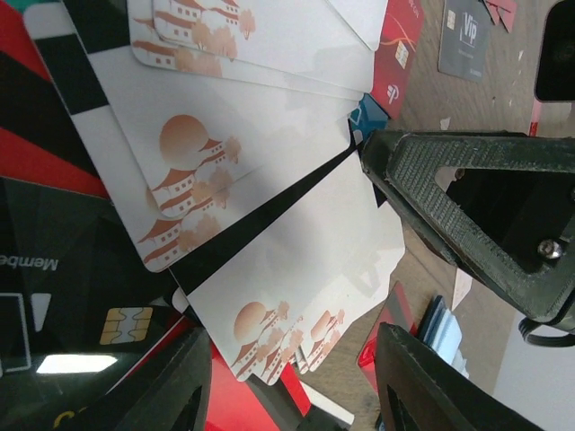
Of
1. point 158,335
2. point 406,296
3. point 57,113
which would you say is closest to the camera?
point 57,113

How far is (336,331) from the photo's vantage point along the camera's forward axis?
155mm

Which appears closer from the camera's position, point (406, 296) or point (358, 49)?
point (358, 49)

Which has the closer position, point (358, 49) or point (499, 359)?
point (358, 49)

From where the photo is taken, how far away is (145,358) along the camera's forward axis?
0.282 ft

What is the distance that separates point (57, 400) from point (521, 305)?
0.135 meters

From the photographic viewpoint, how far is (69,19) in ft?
0.203

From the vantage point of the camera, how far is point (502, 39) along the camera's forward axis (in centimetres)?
27.5

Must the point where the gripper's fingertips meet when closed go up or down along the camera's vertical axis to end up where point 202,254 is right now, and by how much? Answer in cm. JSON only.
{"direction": "up", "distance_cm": 2.5}

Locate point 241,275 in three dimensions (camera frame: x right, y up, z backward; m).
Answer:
(-0.015, -0.017, -0.105)

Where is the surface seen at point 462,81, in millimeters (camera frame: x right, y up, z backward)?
(110, 88, -224)

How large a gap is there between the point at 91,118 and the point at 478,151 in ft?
0.351

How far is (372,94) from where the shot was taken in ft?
0.472

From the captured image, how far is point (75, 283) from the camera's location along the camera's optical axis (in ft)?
0.233

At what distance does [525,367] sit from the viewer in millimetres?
667

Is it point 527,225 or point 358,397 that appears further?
point 358,397

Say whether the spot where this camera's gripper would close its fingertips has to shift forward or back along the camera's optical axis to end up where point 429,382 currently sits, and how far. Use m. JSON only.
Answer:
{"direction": "back", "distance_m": 0.033}

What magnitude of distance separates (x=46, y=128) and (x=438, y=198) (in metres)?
0.106

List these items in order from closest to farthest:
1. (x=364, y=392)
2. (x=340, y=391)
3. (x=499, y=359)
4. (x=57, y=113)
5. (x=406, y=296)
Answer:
(x=57, y=113) < (x=340, y=391) < (x=364, y=392) < (x=406, y=296) < (x=499, y=359)

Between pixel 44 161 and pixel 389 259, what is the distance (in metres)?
0.160

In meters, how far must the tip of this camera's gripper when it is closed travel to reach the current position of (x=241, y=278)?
0.025

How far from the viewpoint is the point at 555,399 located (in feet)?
2.056

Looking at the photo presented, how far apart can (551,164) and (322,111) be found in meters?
0.075

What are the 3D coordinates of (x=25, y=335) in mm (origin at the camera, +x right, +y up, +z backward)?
(-50, -22, -66)

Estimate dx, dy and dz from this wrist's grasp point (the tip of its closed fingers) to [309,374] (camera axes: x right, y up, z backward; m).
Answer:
(0.007, -0.032, -0.054)

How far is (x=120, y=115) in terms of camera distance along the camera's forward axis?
0.234ft

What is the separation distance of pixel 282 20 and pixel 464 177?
0.109 m
